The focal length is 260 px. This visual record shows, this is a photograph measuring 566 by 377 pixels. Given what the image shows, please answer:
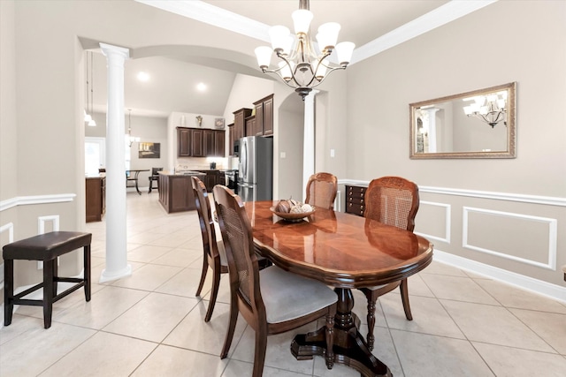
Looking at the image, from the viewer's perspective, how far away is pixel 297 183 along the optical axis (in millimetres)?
5633

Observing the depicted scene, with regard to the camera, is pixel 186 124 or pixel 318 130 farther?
pixel 186 124

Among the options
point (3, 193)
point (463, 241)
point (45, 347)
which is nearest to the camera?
point (45, 347)

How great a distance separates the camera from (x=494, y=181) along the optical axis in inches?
102

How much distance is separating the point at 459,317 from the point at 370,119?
272 cm

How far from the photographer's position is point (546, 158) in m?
2.26

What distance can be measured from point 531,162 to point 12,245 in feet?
13.4

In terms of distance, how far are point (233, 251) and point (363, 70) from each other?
3.58m

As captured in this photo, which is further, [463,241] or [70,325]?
[463,241]

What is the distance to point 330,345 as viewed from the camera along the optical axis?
53.6 inches

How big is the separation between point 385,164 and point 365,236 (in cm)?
241

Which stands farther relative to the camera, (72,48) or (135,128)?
(135,128)

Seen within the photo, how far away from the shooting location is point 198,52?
2982mm

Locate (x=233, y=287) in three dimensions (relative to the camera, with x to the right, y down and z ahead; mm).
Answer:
(-259, 514, 1358)

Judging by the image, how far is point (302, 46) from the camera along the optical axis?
2082mm

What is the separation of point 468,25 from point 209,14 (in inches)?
107

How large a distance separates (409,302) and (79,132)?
317 centimetres

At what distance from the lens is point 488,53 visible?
2.58 metres

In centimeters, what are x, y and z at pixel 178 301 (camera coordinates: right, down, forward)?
(-84, 91, 210)

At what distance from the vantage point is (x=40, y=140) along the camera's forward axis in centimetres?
212

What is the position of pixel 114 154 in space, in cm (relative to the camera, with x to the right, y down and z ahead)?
(-156, -31, 242)

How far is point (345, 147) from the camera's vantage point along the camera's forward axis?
4.20 metres

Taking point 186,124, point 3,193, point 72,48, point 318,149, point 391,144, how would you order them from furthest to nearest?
point 186,124 > point 318,149 > point 391,144 > point 72,48 > point 3,193
